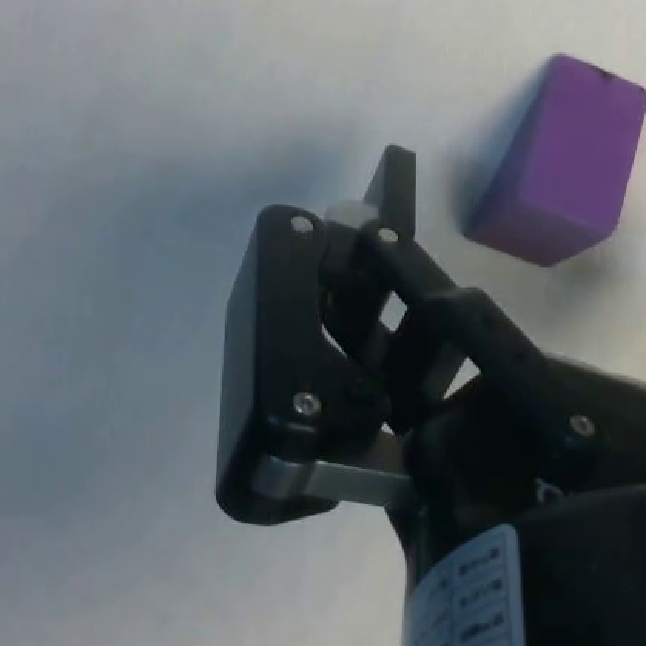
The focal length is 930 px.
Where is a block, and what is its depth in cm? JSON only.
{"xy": [554, 201], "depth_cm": 24.0}
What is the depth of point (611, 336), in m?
0.297
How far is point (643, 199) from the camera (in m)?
0.270
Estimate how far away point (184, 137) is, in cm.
25.5
